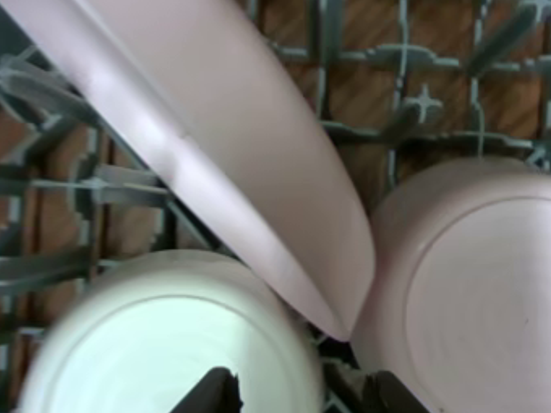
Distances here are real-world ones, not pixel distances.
Estimate the distance that separates the point at <76, 130> and the point at <381, 246>. Tell me briefly.
Answer: My estimate is 17.5cm.
What's the straight distance from the point at <478, 135> over to the point at <88, 246>? Tell me briefly.
Answer: It comes to 20.1cm.
Is it more than 48cm from the camera to the point at <88, 246>?
Answer: No.
Measure how far the point at <323, 75> and the point at <70, 285> are from each other. Tell me briefly.
Answer: Around 17.0cm, point to point.
Which of the point at <323, 75> or the point at <381, 246> is the shorter distance from the camera? Tell me briefly.
Answer: The point at <381, 246> is closer to the camera.
Is the point at <15, 261> at a shallower depth than the point at <70, 285>?
Answer: Yes.
